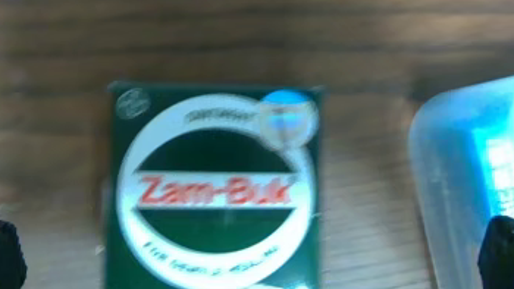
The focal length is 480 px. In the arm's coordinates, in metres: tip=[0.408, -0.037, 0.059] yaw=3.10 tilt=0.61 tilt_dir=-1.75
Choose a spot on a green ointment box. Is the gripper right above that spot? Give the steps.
Green ointment box: at (212, 213)
Spot straight below the gripper: (222, 215)
Error right in the image ≈ -0.003 m
Error up in the image ≈ 0.001 m
Image right, in the arm's axes = (cos(yaw), sin(yaw)) = (cos(3.10), sin(3.10)) = (-0.999, 0.042)
Image up, in the arm's axes = (-sin(yaw), cos(yaw)) = (-0.042, -0.999)
Move = error right × image right + error up × image up = -0.003 × (-0.999, 0.042) + 0.001 × (-0.042, -0.999) = (0.003, -0.001) m
Target = tip + move = (0.408, -0.037) + (0.003, -0.001) = (0.411, -0.038) m
Distance to move = √(0.003² + (-0.001)²) = 0.003 m
Lined up (within 0.02 m)? 0.003 < 0.02, so yes
